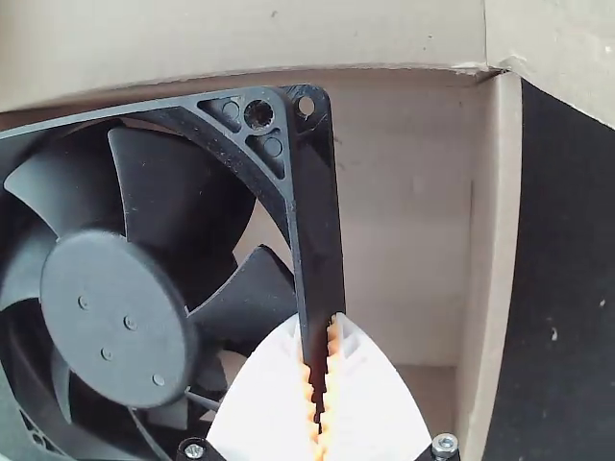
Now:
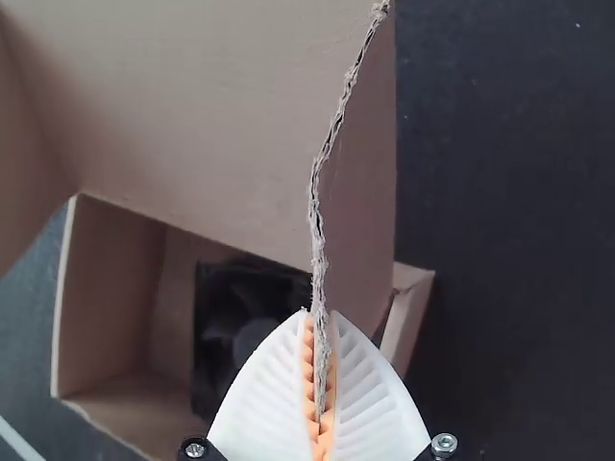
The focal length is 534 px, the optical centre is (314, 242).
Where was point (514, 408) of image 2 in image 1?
out of view
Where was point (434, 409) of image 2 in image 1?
[536, 260]
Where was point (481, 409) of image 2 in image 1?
[590, 243]
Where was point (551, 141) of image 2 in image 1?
out of view
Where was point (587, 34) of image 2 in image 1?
out of view
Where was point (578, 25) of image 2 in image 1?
out of view
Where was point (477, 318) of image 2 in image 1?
[552, 127]
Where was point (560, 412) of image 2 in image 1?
out of view
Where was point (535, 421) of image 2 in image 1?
out of view
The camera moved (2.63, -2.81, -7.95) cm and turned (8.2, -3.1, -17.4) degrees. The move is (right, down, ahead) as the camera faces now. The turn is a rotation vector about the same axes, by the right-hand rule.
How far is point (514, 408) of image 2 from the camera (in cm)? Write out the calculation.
Match in image 1: out of view, so can't triangulate
Estimated depth ~ 26.0 cm
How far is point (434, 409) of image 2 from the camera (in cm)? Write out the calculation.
Match in image 1: (536, 260)
Lens distortion: too large to triangulate
Estimated depth ~ 27.6 cm
